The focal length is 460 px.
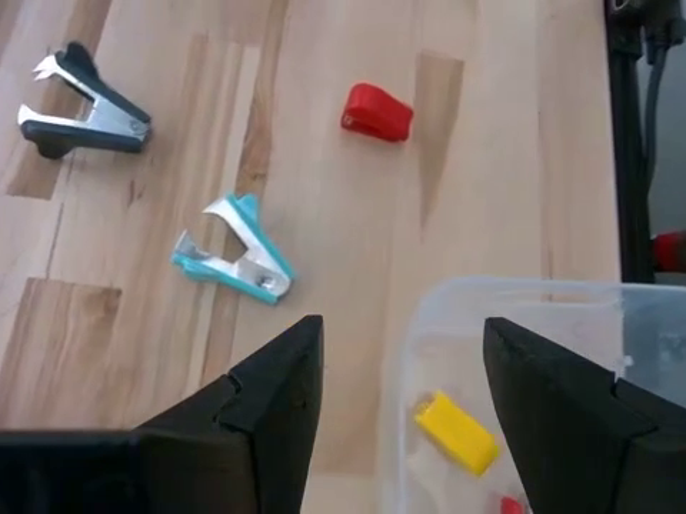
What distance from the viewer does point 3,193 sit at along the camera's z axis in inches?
9.27

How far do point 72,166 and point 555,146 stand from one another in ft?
0.912

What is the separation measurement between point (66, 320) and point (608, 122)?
1.104 ft

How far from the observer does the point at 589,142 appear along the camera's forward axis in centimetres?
29.1

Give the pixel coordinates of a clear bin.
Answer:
(679, 336)

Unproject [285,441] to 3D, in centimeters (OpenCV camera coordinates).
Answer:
(-0.9, 2.9, 7.3)

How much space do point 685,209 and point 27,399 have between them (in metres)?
1.593

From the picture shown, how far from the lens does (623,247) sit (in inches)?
10.82

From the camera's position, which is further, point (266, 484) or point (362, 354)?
point (362, 354)

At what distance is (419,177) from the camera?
268mm

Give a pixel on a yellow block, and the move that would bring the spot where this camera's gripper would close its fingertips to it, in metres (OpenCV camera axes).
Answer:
(455,431), offset (0.037, 0.061, 0.102)

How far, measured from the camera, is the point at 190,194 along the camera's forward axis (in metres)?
0.248

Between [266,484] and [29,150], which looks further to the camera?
[29,150]

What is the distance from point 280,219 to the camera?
251 mm

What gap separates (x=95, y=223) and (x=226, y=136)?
8.1 centimetres

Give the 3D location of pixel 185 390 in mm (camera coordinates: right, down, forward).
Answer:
(-75, 64, 223)

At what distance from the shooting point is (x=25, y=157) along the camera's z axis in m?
0.241

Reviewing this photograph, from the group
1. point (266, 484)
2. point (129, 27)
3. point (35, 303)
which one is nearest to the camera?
point (266, 484)

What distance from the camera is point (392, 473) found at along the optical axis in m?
0.225
